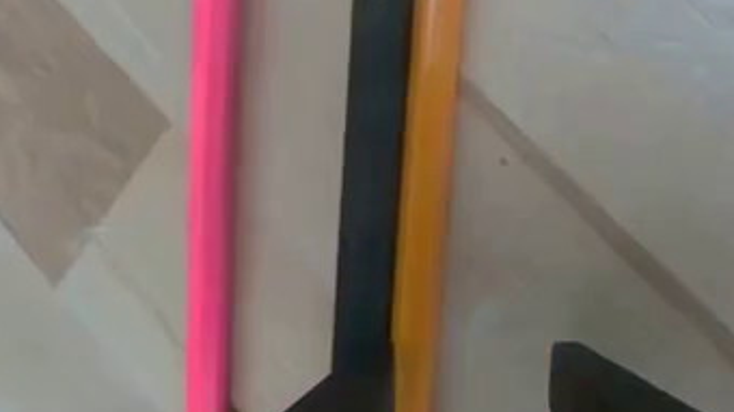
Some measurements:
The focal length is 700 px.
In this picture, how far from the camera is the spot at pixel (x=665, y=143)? Its depth is about 0.104 metres.
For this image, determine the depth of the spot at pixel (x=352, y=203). Depth: 0.120 metres.
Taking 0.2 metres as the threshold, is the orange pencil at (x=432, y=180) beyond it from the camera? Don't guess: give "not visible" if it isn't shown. No.
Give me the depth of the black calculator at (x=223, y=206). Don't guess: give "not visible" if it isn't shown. not visible
